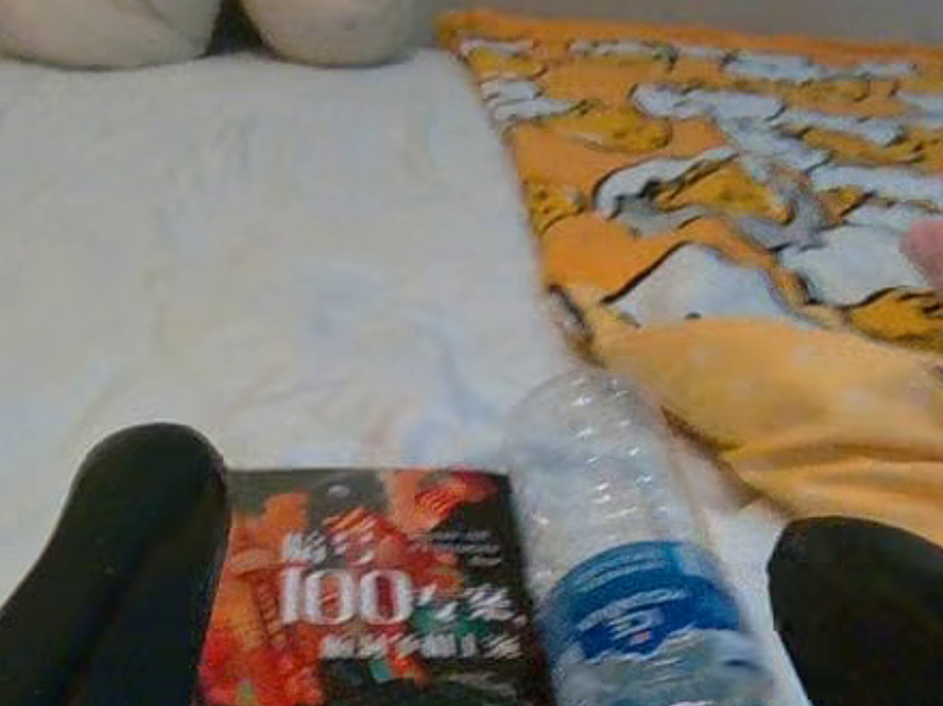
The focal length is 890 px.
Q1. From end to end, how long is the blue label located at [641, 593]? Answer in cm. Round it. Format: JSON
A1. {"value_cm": 5}

